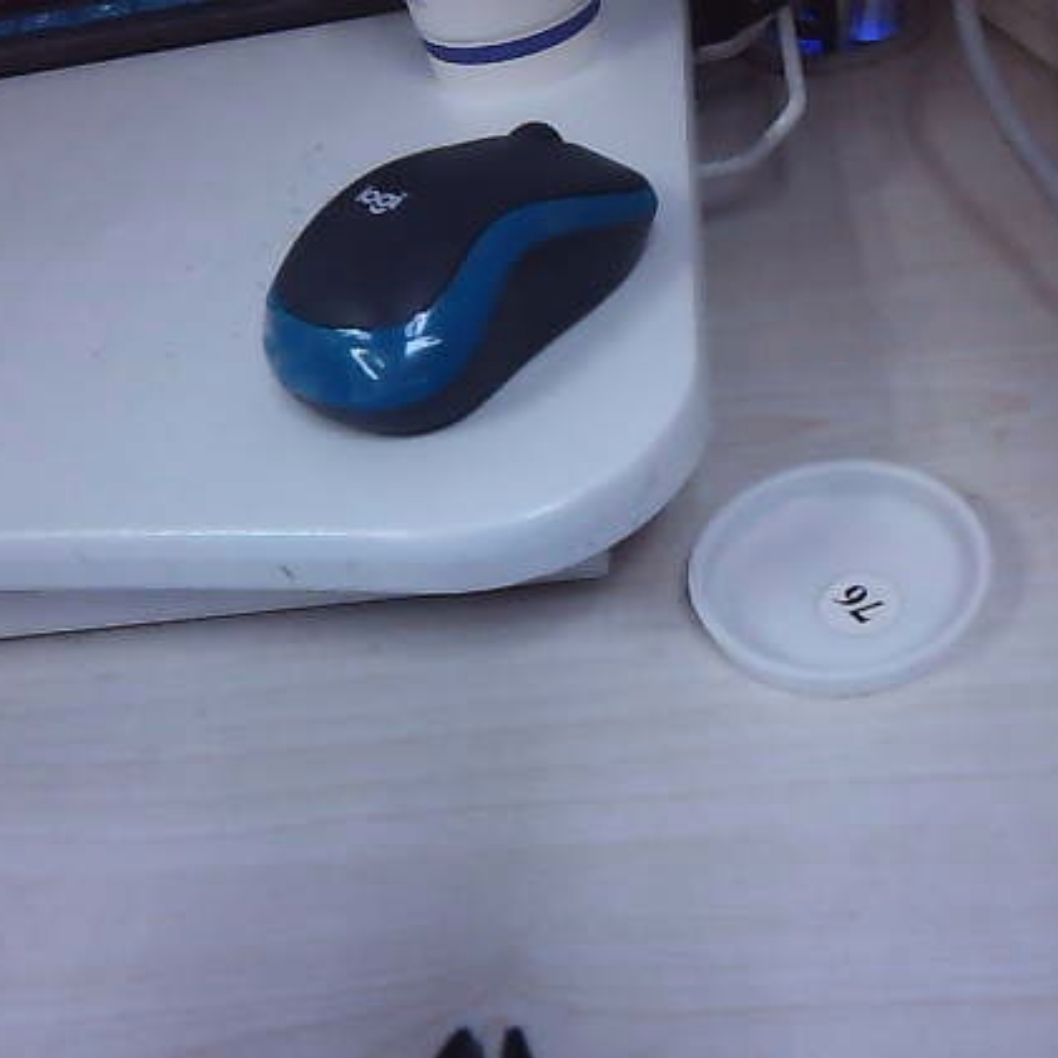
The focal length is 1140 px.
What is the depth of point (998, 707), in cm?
23.7
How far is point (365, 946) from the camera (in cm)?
22.7
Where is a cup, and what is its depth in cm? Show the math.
Position in the image: (546, 49)
Edges: (423, 42), (594, 42)
Span in pixels = 594 - 423 = 171 px
Actual span ~ 5.0 cm
Depth = focal length * actual span / span in pixels = 1140 * 5.0 / 171 = 33.3 cm
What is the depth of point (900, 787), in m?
0.229
